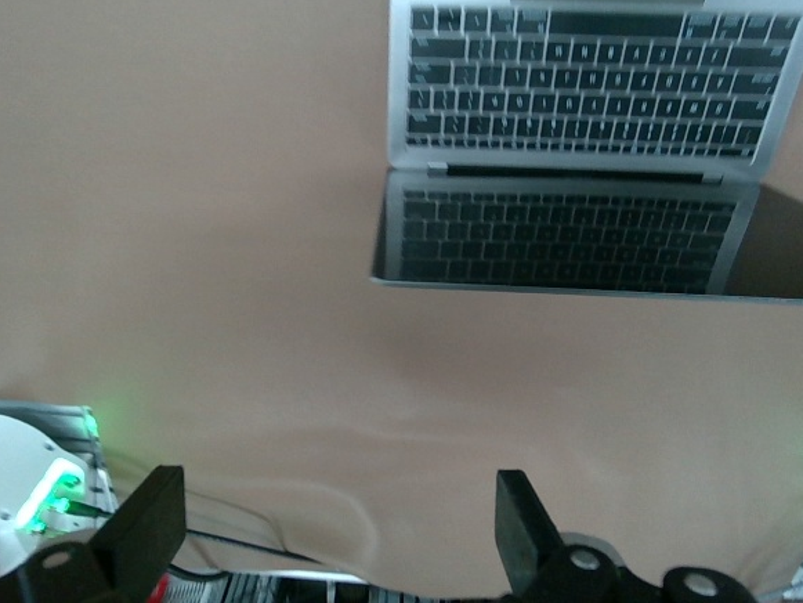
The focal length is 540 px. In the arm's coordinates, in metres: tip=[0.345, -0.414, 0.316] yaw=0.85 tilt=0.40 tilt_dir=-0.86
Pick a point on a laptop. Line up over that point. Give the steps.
Laptop: pixel (590, 94)
Where the gripper would land: (384, 178)
Offset right in the image ~ 0.156 m
Offset up in the image ~ 0.062 m
Image right, in the arm's axes = (cos(yaw), sin(yaw)) = (cos(0.85), sin(0.85)) = (0.660, 0.751)
Image up, in the arm's axes = (-sin(yaw), cos(yaw)) = (-0.751, 0.660)
Move = offset right * image right + offset up * image up = 0.156 * (0.660, 0.751) + 0.062 * (-0.751, 0.660) = (0.056, 0.158) m
New position = tip + move = (0.345, -0.414) + (0.056, 0.158) = (0.401, -0.256) m
Length of the move = sqrt(0.056**2 + 0.158**2) = 0.168 m
Already lined up (within 0.02 m)? 0.168 >= 0.02, so no
